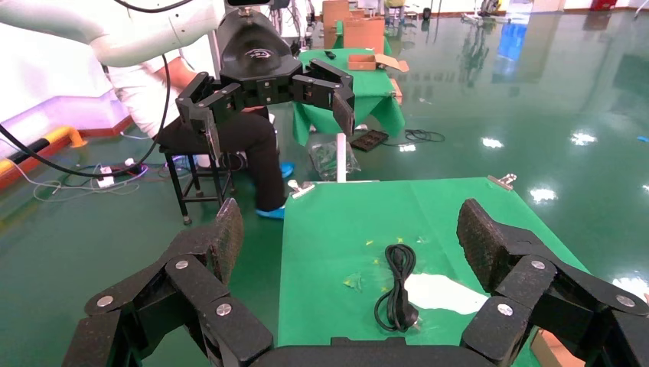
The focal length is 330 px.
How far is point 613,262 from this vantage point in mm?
1495

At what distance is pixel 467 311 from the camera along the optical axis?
0.57 meters

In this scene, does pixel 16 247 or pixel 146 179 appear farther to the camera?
pixel 146 179

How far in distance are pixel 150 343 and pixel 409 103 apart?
3174 millimetres

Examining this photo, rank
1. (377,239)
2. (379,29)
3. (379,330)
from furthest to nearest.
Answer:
(379,29) → (377,239) → (379,330)

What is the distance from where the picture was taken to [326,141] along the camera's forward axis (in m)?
2.52

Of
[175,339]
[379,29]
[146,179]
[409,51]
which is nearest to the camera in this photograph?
[175,339]

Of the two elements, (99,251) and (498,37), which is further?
(498,37)

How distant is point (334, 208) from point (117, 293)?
0.75m

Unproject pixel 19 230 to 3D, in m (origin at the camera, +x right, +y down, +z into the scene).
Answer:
(-1.689, 0.239, 1.818)

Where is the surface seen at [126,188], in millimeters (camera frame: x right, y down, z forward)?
(-1282, 8, 2127)

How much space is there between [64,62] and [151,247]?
1.67 meters

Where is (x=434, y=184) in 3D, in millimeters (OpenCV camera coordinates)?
(290, -7, 900)

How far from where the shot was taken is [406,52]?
4433 millimetres

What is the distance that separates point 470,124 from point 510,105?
58.6 centimetres

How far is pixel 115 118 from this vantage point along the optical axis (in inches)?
105.70

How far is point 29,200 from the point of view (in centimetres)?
205.5

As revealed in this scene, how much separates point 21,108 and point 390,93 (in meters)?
2.37

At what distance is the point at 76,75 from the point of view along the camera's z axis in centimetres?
239.6

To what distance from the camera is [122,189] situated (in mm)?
2129

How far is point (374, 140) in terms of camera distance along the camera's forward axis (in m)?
2.50

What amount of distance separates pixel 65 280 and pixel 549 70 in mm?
4589

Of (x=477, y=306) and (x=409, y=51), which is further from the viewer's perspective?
(x=409, y=51)
